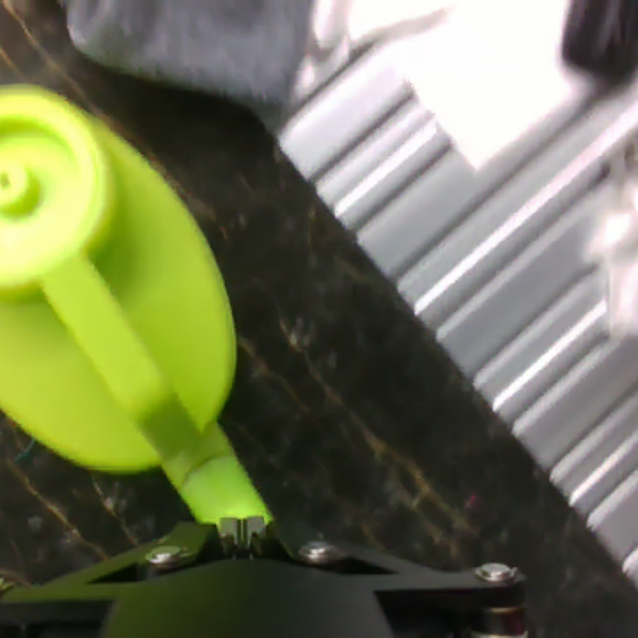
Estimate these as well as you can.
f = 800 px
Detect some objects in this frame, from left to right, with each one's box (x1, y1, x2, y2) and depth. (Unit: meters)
gray cloth: [66, 0, 314, 108]; 0.455 m
white paper: [395, 0, 587, 168]; 0.512 m

